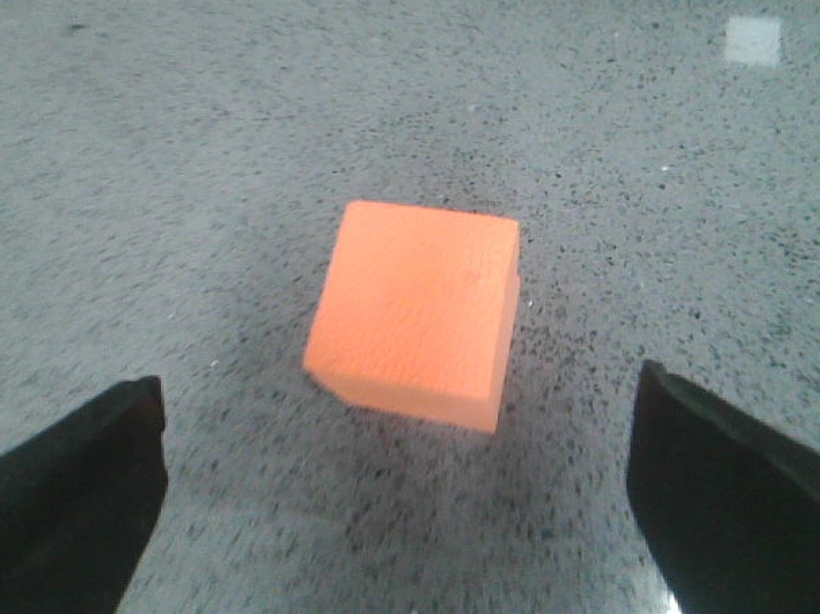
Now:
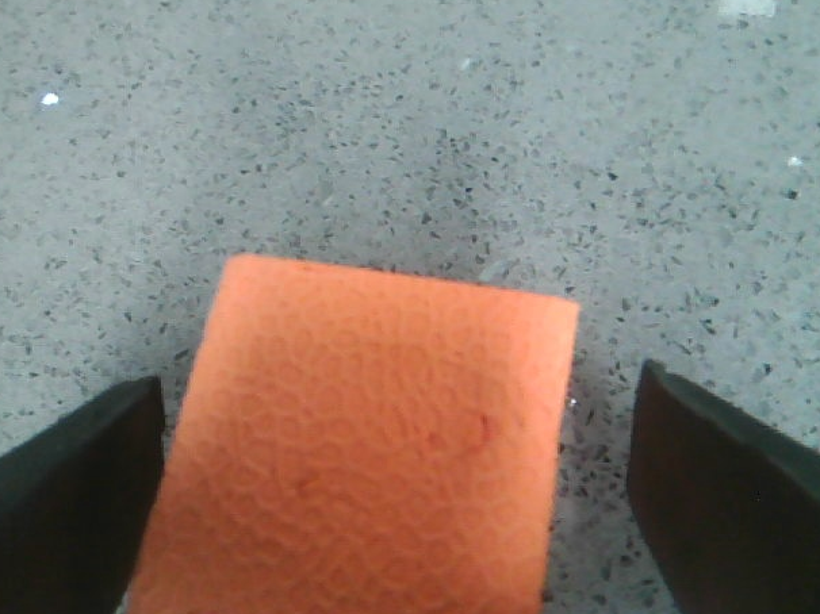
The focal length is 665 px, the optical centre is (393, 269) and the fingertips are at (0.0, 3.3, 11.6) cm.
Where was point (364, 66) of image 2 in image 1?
[409, 109]
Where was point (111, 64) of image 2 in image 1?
[249, 105]
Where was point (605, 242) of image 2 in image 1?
[552, 214]
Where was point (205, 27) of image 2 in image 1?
[309, 83]
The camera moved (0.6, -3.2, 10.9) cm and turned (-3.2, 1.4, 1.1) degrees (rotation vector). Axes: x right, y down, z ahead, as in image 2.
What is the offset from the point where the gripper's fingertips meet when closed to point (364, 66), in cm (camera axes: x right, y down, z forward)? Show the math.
In image 1: (409, 109)
Lens distortion: small
Without the rotation = (409, 109) rotated by (3.2, -1.4, -1.1) degrees = (389, 69)
Disparity in x = 389 − 364 = 25 px
Pixels from centre = 389 − 393 = -4 px
Depth = (focal length × move right − pixels from centre × move ahead) ÷ disparity = (665 × 0.6 − (-4) × 10.9) ÷ 25 = (399 − (-43.6)) ÷ 25 = 442.6 ÷ 25 = 17.7 cm
Right of the camera = (x − centre x) × depth ÷ focal length = (364 − 393) × 17.7 ÷ 665 = -0.8 cm
Down from the camera = (y − centre y) × depth ÷ focal length = (66 − 269) × 17.7 ÷ 665 = -5.4 cm
From the fingertips = (right, down, depth) − fingertips = (-0.8, -5.4, 17.7) − (0.0, 3.3, 11.6) = (-0.8, -8.7, 6.1) cm
If I closed now, would that point be between the fingertips? no
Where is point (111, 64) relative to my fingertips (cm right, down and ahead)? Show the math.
In image 1: (249, 105)
Lens distortion: small
Without the rotation = (249, 105) rotated by (3.2, -1.4, -1.1) degrees = (226, 67)
Disparity in x = 226 − 111 = 115 px
Pixels from centre = 226 − 393 = -167 px
Depth = (focal length × move right − pixels from centre × move ahead) ÷ disparity = (665 × 0.6 − (-167) × 10.9) ÷ 115 = (399 − (-1820.3)) ÷ 115 = 2219.3 ÷ 115 = 19.3 cm
Right of the camera = (x − centre x) × depth ÷ focal length = (111 − 393) × 19.3 ÷ 665 = -8.2 cm
Down from the camera = (y − centre y) × depth ÷ focal length = (64 − 269) × 19.3 ÷ 665 = -5.9 cm
From the fingertips = (right, down, depth) − fingertips = (-8.2, -5.9, 19.3) − (0.0, 3.3, 11.6) = (-8.2, -9.2, 7.7) cm
If I closed now, would that point be between the fingertips? no
